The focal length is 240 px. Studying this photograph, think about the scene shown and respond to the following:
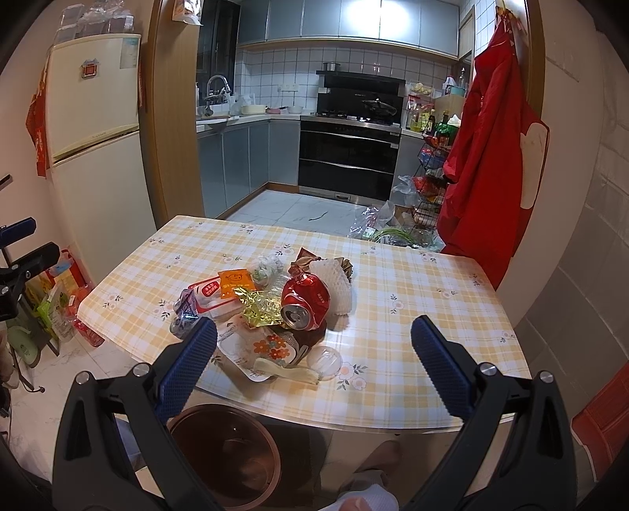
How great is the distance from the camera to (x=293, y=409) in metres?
0.34

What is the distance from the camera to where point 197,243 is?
0.72 meters

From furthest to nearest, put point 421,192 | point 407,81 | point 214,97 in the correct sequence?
point 407,81 > point 214,97 > point 421,192

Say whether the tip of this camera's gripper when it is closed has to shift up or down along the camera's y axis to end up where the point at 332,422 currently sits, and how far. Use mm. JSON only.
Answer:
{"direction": "down", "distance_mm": 247}

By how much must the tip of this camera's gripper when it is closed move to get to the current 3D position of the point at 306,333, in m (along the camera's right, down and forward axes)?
(-0.018, 0.122, 0.325)

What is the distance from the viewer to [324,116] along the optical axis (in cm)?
194.6

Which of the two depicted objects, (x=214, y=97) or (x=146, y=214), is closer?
(x=146, y=214)

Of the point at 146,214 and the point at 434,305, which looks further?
the point at 146,214

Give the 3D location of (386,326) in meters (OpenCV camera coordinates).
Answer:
(0.160, 0.167, 0.510)

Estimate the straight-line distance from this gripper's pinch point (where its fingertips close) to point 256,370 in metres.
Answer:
0.32

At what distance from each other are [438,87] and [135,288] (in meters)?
2.84

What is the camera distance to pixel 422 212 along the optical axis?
1569mm

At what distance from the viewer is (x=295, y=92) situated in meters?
2.32

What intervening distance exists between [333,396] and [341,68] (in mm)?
2770

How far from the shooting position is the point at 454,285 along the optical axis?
2.076 ft

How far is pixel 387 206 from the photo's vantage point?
166.1 centimetres

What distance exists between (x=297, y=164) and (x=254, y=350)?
6.840ft

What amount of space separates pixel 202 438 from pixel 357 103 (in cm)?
268.6

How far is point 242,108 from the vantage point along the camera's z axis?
78.84 inches

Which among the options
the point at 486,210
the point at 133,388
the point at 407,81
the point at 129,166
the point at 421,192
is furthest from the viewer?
the point at 407,81

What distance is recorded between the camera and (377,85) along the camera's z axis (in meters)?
1.96

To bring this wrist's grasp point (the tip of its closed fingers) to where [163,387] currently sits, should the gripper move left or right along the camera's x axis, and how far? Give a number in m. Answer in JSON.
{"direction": "left", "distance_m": 0.054}

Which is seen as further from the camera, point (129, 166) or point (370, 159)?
point (370, 159)

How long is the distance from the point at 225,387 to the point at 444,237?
3.237ft

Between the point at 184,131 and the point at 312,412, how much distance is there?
133.0 centimetres

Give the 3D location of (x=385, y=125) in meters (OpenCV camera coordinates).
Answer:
(0.596, -1.061, 1.786)

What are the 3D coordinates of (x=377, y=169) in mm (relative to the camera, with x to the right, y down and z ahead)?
(564, -741, 2040)
